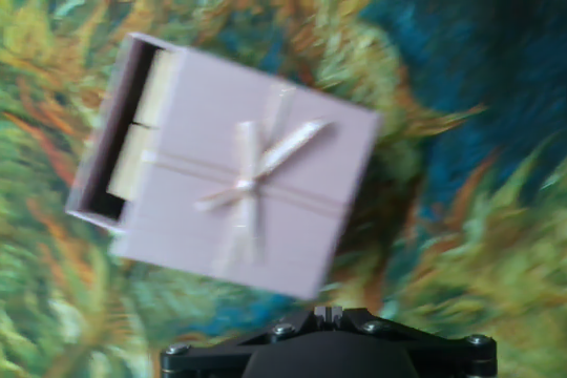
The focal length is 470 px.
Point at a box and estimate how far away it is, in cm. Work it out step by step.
Pixel: (225, 116)
Edges: (98, 132), (346, 218)
Span in pixels = √((346 - 98)² + (218 - 132)²) = 262 px
Physical span ≈ 20.2 cm
Depth = focal length × physical span / span in pixels = 470 × 20.2 / 262 = 36.2 cm
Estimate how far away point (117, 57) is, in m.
0.43
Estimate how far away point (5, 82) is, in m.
0.44
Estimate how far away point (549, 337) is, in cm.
40.5
